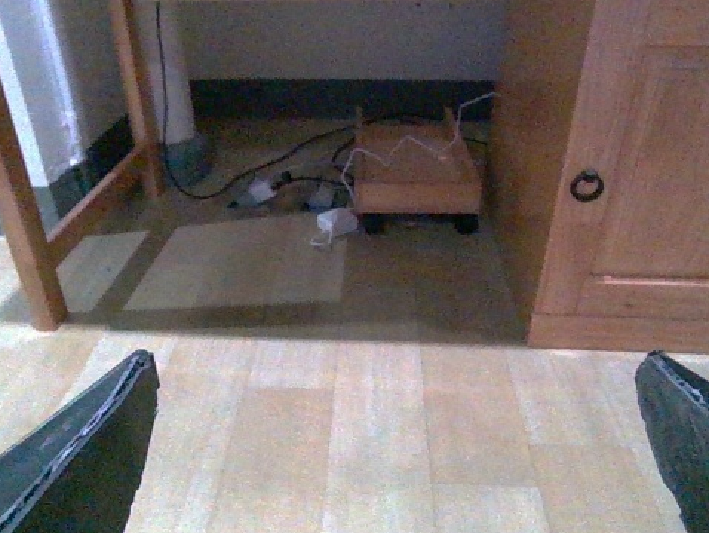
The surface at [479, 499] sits 69.9 centimeters from the camera.
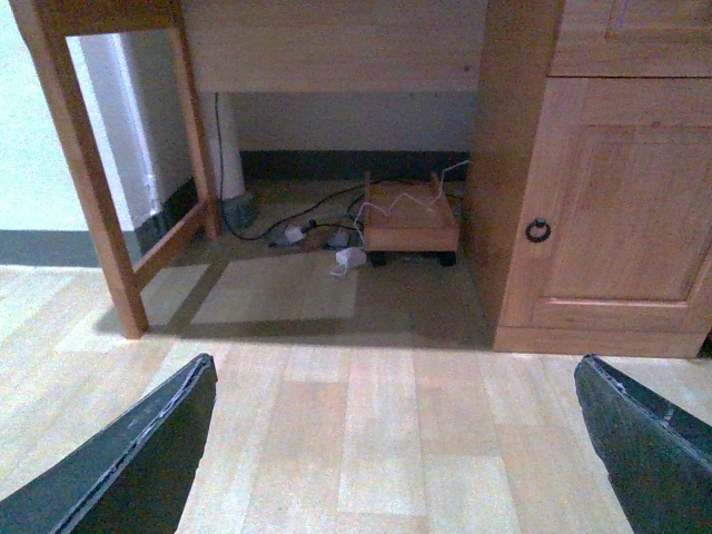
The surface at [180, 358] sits 89.8 centimeters from the camera.
